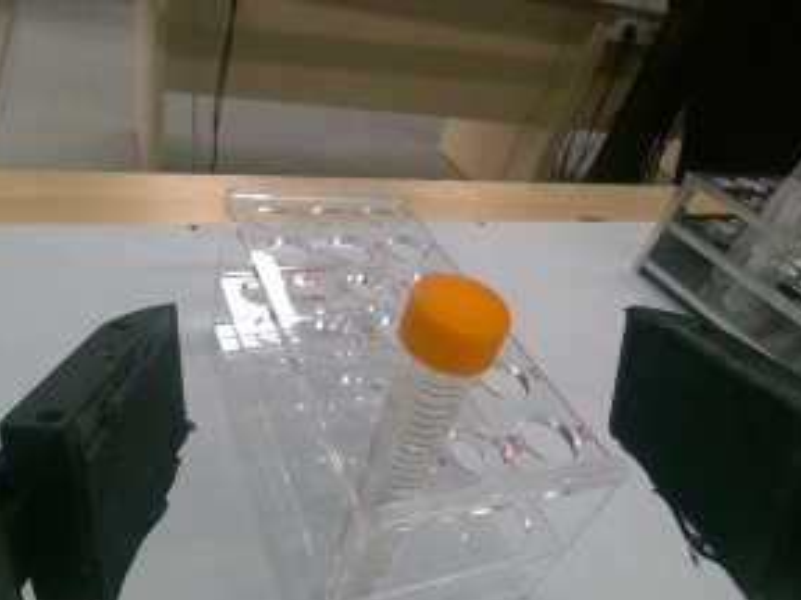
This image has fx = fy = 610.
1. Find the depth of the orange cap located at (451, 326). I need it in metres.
Seen from the camera, the orange cap located at (451, 326) lies at a depth of 0.114 metres.
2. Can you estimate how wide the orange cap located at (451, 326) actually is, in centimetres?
The orange cap located at (451, 326) is approximately 1.9 centimetres in width.
